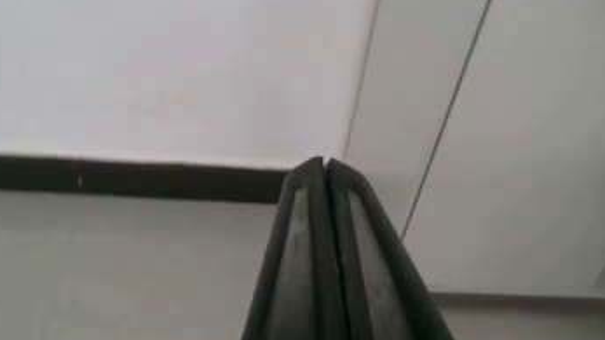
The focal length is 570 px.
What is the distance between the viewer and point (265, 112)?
75.7 centimetres

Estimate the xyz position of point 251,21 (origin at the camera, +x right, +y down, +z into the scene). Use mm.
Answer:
(-62, -175, 678)

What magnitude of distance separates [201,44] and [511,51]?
1.262 feet

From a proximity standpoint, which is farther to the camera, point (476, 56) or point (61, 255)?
point (61, 255)

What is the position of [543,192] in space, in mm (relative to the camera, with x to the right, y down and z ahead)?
(222, 21, 537)

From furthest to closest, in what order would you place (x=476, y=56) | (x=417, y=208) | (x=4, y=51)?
(x=4, y=51) > (x=417, y=208) > (x=476, y=56)

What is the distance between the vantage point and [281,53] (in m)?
0.707

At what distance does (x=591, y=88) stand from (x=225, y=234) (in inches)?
19.76

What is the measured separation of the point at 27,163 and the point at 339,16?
46.0 centimetres

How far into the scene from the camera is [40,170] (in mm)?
768

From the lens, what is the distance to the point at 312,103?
75.6 centimetres

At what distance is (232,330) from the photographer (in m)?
0.697

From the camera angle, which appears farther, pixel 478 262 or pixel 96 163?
pixel 96 163

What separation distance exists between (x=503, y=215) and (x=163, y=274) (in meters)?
0.432

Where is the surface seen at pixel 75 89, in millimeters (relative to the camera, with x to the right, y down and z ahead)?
(-289, -102, 709)

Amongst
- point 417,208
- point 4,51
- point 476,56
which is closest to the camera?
point 476,56

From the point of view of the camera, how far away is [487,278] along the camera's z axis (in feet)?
2.022

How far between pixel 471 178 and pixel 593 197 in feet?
0.440

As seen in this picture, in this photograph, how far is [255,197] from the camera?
0.834m

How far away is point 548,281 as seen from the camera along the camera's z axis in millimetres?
634

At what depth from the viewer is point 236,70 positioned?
71.5 centimetres

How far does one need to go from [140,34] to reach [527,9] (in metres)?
0.442

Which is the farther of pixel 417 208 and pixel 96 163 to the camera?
pixel 96 163
